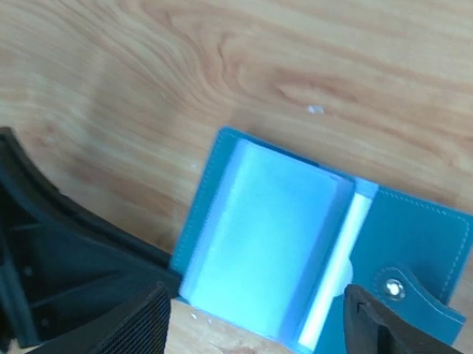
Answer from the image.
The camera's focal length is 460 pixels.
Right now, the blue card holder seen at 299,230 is 9.8 centimetres from the gripper tips.
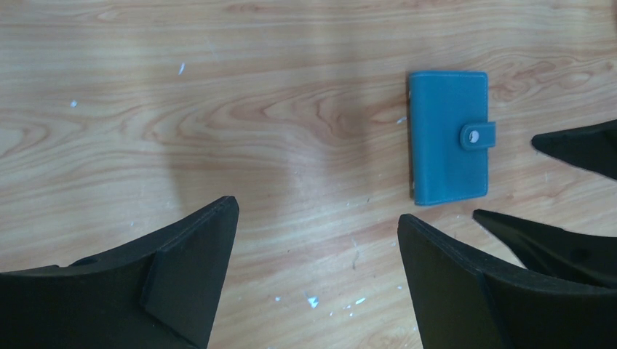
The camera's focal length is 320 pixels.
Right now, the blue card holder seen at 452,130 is 15.9 centimetres from the gripper tips.
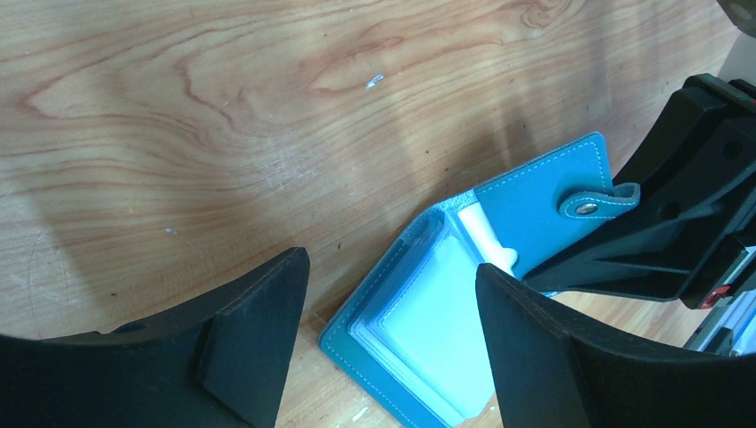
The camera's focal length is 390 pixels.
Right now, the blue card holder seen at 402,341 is 3.8 centimetres from the gripper tips.
